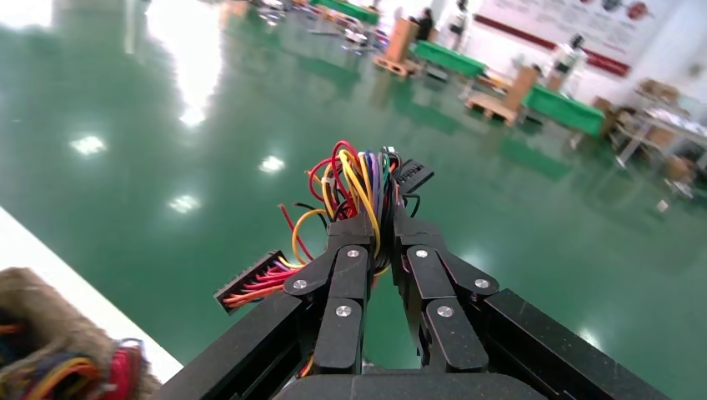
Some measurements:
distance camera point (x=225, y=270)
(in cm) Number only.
172.2
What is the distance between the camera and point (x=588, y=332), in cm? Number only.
221.5
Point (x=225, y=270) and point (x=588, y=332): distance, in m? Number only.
2.159
